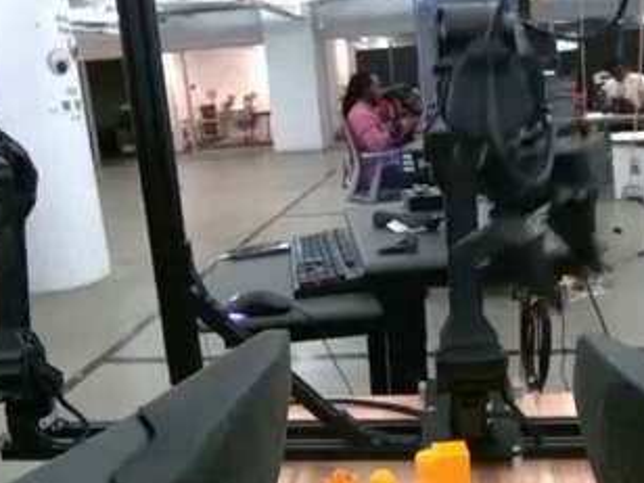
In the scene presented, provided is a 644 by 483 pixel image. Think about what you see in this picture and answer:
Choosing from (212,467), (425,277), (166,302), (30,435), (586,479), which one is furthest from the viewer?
(425,277)

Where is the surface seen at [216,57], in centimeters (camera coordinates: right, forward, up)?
(-88.0, 582.5, 155.2)

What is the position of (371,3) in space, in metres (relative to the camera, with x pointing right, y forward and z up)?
(0.417, 5.665, 1.987)

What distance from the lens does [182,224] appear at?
85.5 cm

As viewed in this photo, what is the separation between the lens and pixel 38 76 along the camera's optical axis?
4.156 meters

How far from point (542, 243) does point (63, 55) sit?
418.5 cm

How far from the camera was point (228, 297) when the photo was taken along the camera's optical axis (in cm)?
134.6

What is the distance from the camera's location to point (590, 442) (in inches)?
3.80

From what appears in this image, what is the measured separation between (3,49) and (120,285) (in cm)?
164.1

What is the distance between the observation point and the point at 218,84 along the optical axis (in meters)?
5.863

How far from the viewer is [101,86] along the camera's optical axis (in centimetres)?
572.8

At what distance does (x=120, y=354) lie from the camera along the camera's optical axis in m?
3.607

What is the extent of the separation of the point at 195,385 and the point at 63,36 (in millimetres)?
4551

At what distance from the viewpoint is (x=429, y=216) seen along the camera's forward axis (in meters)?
1.544

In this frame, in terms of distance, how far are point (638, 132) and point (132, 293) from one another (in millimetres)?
4220

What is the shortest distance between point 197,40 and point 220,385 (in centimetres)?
608.0

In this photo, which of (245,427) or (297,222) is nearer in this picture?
(245,427)

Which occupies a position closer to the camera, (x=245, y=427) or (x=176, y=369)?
(x=245, y=427)

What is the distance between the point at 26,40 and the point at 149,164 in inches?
147.69

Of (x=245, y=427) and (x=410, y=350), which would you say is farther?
(x=410, y=350)

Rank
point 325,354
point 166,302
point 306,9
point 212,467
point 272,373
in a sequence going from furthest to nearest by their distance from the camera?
1. point 306,9
2. point 325,354
3. point 166,302
4. point 272,373
5. point 212,467

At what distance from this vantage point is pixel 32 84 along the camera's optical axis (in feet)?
13.618

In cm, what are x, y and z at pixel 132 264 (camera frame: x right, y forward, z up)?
(-140.1, 519.8, -17.1)
